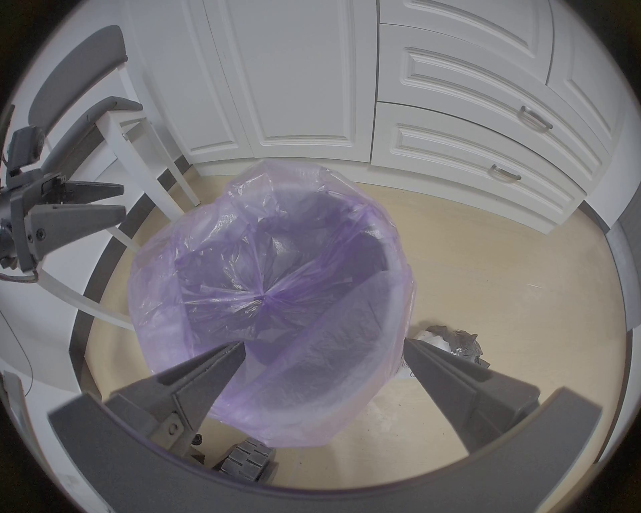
A string stretched from the surface at (318, 223) to the surface at (207, 122) would measure 64cm.
In this image, the depth of the surface at (187, 154) is roughly 58cm.
The camera is separated from the surface at (354, 147) by 44cm.
The surface at (318, 223) and the surface at (207, 122) differ in depth, and the closer of them is the surface at (318, 223).
The real-world distance between the surface at (354, 147) and the surface at (214, 126) is approximately 49cm.
The surface at (470, 186) has a depth from the camera of 40cm.
